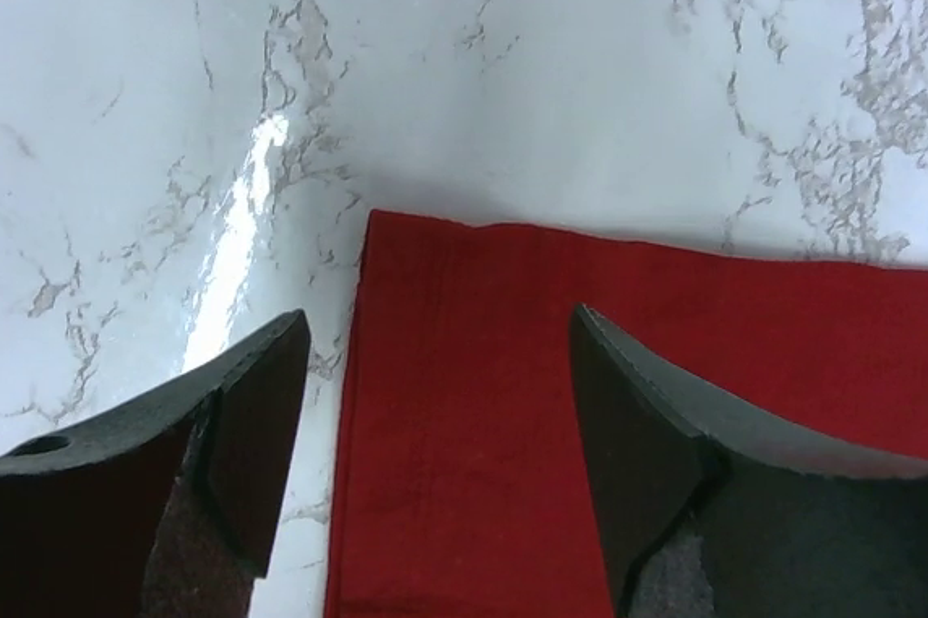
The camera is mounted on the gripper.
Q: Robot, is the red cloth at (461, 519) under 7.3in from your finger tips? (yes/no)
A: yes
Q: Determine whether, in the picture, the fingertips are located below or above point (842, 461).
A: above
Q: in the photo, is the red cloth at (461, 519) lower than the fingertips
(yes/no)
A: yes
